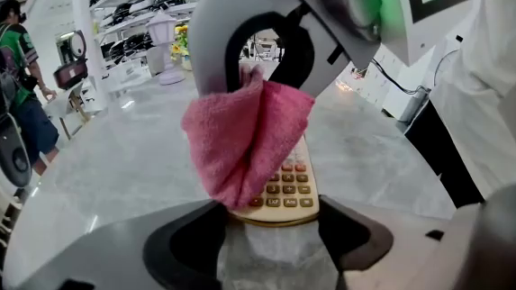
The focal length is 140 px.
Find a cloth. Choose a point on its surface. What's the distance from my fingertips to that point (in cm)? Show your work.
Where the fingertips would meet: pixel (278, 195), depth ≈ 11.0 cm
Cloth: pixel (241, 134), depth ≈ 8.5 cm
Ahead = object depth - fingertip depth = 8.5 - 11.0 = -2.5 cm
Right of the fingertips ≈ -2.6 cm
Down from the fingertips ≈ -5.2 cm
Total distance = √(ahead² + right² + down²) = √((-2.5)² + (-2.6)² + (-5.2)²) = 6.3 cm
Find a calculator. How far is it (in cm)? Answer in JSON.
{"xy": [287, 200], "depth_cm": 9.3}
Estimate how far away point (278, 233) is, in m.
0.089
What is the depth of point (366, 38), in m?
0.075
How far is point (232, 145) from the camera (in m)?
0.082
